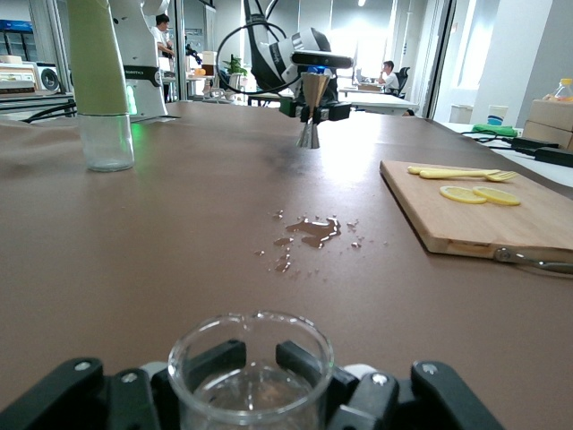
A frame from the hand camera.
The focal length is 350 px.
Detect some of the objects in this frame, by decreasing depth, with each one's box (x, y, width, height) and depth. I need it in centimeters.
blue and white cup: [487, 105, 22, 20]; 141.8 cm
green cloth: [472, 124, 45, 14]; 125.4 cm
cardboard box: [523, 120, 50, 31]; 107.2 cm
cardboard box: [528, 99, 45, 33]; 94.3 cm
yellow fork: [419, 169, 99, 13]; 54.7 cm
lemon slice: [440, 185, 47, 19]; 44.5 cm
lemon slice: [473, 186, 47, 19]; 44.4 cm
wooden cutting board: [381, 161, 192, 101]; 36.4 cm

